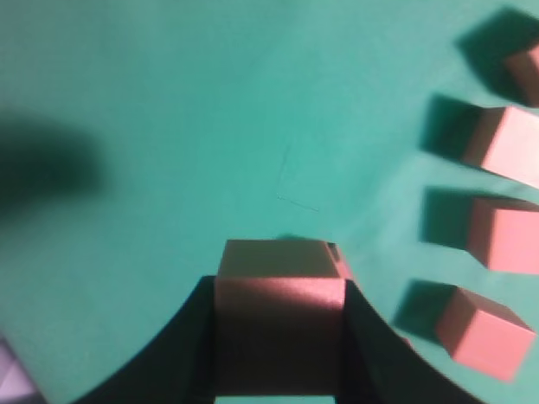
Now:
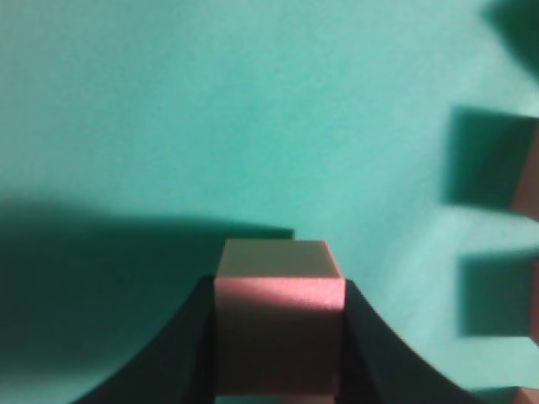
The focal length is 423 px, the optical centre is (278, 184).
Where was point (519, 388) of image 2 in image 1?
[457, 286]
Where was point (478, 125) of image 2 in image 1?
[445, 106]
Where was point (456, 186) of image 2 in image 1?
[428, 141]
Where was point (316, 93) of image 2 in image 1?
[353, 74]
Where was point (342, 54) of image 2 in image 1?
[371, 54]
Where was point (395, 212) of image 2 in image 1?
[390, 151]
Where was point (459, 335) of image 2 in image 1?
[420, 239]
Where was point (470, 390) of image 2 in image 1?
[424, 280]
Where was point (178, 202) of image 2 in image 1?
[265, 124]
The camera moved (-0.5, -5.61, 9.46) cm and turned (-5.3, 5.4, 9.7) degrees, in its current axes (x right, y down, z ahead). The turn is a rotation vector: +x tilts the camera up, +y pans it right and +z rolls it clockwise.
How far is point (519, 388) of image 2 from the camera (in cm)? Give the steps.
Same point in image 1: (457, 286)
Lens distortion: small
Without the rotation = (457, 286) rotated by (5.3, -5.4, -9.7) degrees = (420, 216)
Parallax in y = 216 − 388 = -172 px
Pixels from centre = 216 − 184 = 32 px
Depth = (focal length × move down − pixels from centre × move ahead) / parallax = (423 × (-5.61) − 32 × 9.46) / (-172) = (-2373.03 − 302.72) / (-172) = -2675.75 / (-172) = 15.6 cm
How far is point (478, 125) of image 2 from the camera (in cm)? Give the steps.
Same point in image 1: (445, 106)
Lens distortion: small
Without the rotation = (445, 106) rotated by (5.3, -5.4, -9.7) degrees = (386, 44)
Parallax in x = 386 − 478 = -92 px
Pixels from centre = 386 − 278 = 108 px
Depth = (focal length × move right − pixels from centre × move ahead) / parallax = (423 × (-0.5) − 108 × 9.46) / (-92) = (-211.5 − 1021.68) / (-92) = -1233.18 / (-92) = 13.4 cm
